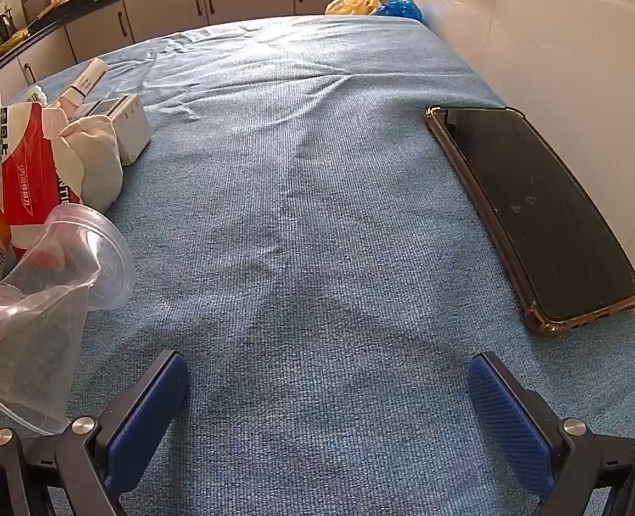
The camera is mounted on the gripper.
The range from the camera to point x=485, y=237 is 0.141 m.
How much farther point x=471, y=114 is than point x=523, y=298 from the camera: 0.076 m.
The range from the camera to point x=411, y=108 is 0.210 m.
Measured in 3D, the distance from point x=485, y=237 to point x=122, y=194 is 0.196 m.
